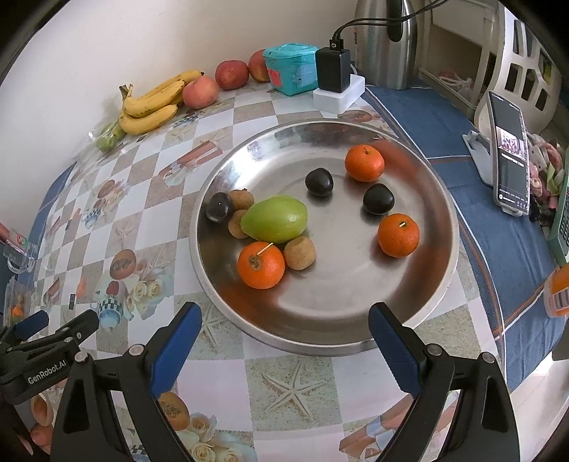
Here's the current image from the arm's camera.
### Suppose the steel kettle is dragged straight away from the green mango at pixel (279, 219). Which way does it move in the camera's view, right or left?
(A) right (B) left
(A) right

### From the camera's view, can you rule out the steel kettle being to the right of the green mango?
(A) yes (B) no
(B) no

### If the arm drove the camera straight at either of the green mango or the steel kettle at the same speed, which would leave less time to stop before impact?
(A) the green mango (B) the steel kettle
(A) the green mango

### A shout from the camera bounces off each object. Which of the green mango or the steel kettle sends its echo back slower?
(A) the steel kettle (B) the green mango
(A) the steel kettle

